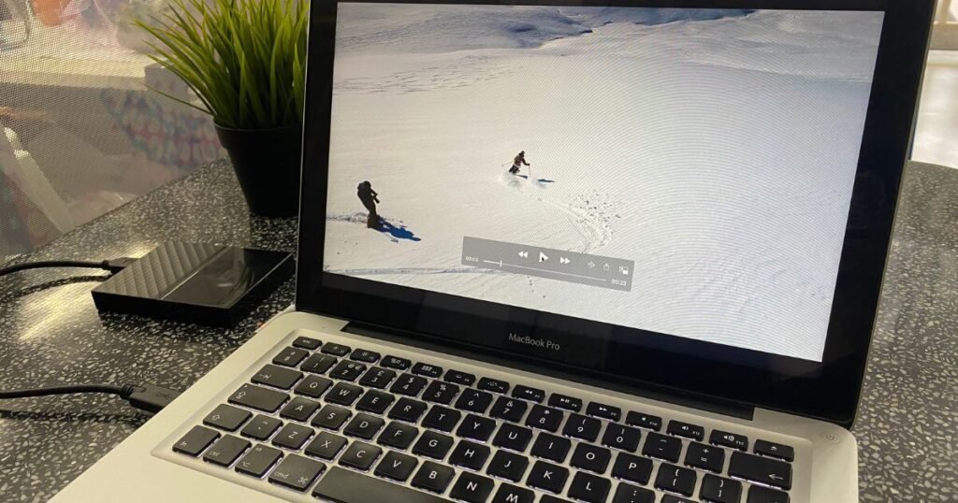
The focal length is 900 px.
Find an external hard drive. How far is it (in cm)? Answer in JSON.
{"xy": [195, 282], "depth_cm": 52.1}
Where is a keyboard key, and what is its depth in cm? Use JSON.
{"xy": [761, 470], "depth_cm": 36.2}
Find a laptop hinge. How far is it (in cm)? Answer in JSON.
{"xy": [553, 371], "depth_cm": 42.8}
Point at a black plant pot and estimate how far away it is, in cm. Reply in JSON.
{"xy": [267, 166], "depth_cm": 59.7}
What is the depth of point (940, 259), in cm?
56.7
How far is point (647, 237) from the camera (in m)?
0.406
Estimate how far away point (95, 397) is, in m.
0.448
